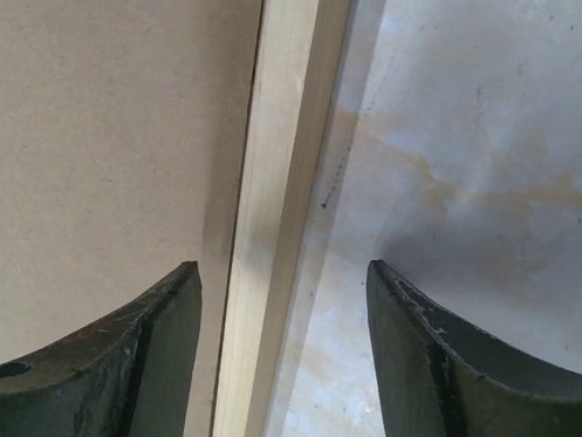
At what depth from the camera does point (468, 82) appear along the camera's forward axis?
11.4 centimetres

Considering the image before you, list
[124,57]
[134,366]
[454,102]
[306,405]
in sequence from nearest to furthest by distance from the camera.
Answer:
[134,366], [454,102], [124,57], [306,405]

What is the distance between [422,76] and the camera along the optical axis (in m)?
0.119

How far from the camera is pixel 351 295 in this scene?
16.0 cm

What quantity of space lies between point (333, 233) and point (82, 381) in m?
0.097

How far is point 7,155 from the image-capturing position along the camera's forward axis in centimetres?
18.6

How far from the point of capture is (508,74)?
10.8cm

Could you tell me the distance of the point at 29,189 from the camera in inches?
7.43

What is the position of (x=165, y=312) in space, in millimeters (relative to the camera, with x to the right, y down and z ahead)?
(-26, 19, 104)

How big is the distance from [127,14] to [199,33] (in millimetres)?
26

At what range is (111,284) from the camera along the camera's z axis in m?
0.195

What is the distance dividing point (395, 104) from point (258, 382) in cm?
11.4

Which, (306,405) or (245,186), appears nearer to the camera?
(245,186)

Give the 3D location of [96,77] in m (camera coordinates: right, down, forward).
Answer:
(-0.065, -0.047, 0.167)

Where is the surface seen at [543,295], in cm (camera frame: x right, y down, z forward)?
(6.3, 1.9, 12.4)

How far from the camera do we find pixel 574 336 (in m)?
0.124

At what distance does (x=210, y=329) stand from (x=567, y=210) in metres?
0.128

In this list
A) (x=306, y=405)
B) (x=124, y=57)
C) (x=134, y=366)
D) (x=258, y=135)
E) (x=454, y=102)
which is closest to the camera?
(x=134, y=366)

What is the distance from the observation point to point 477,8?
0.107m

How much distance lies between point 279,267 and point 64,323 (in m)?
0.100

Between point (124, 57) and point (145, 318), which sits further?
point (124, 57)

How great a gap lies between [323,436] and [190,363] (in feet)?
0.295

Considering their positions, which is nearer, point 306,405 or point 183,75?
point 183,75
